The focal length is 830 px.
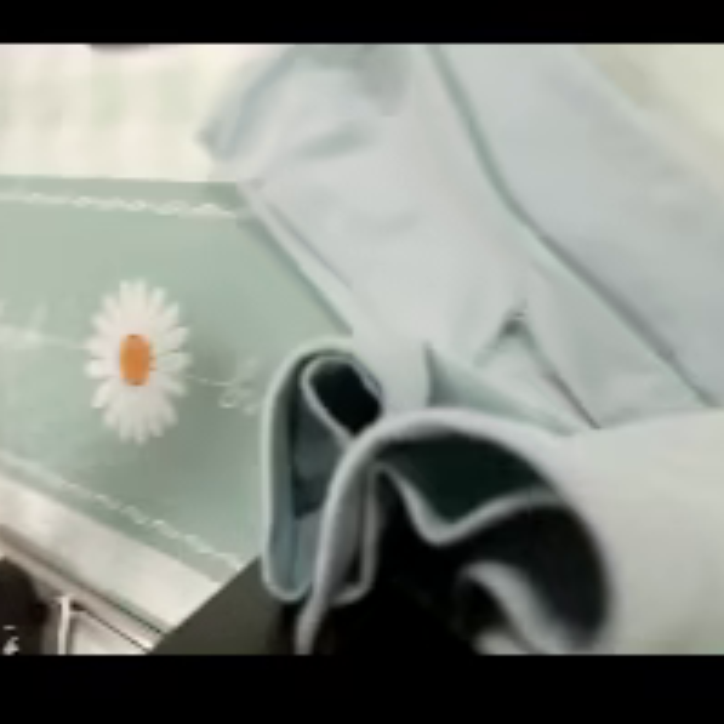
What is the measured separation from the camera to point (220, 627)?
0.138m

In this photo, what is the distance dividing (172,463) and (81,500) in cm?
11.8

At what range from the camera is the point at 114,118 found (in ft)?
2.123

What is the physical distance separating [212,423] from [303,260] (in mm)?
136

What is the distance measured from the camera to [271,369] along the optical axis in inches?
21.27

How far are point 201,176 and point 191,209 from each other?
24mm

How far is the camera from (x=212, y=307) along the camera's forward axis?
576 mm

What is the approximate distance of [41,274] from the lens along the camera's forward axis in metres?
0.703

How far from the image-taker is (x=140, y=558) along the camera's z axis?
61.5 cm

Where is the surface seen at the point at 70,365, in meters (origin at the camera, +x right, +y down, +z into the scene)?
(-0.240, 0.003, 0.675)

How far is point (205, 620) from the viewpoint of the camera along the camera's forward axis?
14.0 cm

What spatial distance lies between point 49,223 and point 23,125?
0.325 feet

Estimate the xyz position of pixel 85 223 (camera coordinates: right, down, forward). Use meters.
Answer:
(-0.224, -0.112, 0.667)

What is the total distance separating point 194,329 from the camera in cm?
58.8

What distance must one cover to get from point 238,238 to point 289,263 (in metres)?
0.052

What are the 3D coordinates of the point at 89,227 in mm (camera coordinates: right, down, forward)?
(-220, -109, 664)

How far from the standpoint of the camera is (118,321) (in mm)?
639

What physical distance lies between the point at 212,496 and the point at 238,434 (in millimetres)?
50
